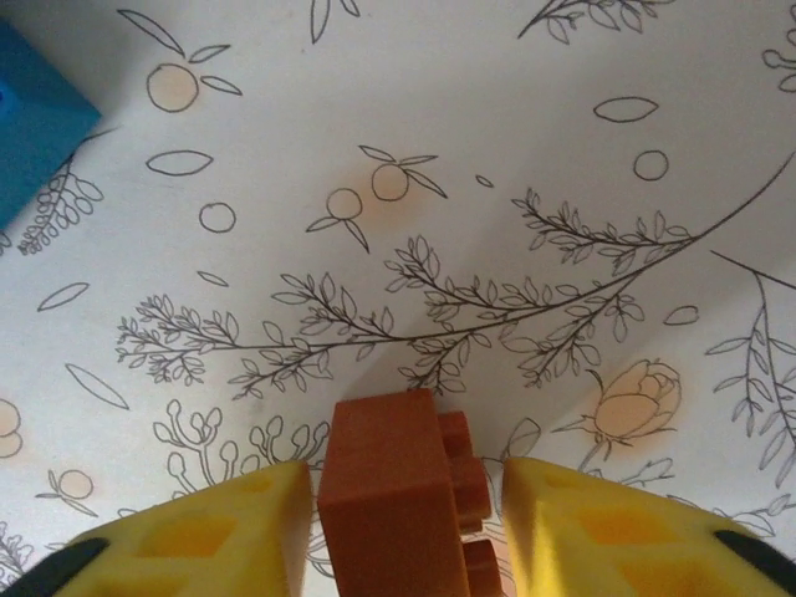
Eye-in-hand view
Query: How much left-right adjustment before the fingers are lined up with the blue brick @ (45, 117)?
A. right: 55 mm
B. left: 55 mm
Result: B
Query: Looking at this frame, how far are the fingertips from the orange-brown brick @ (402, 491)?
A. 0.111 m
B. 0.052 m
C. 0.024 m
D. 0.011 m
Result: C
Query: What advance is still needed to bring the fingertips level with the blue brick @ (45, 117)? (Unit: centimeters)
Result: 0.8 cm
